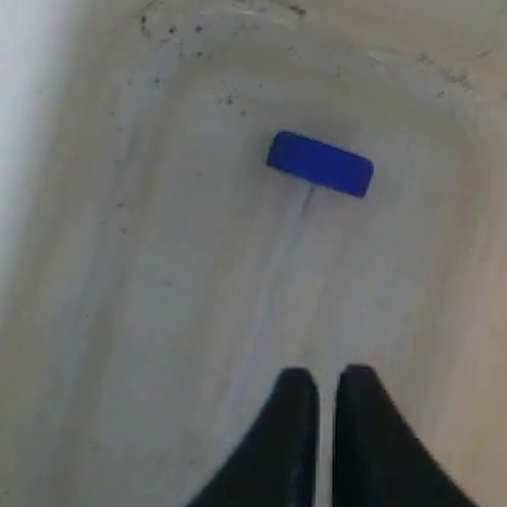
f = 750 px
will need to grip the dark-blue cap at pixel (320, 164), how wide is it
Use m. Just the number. 0.013
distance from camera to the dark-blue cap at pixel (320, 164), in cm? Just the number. 25.1
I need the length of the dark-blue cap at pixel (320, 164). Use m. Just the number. 0.036
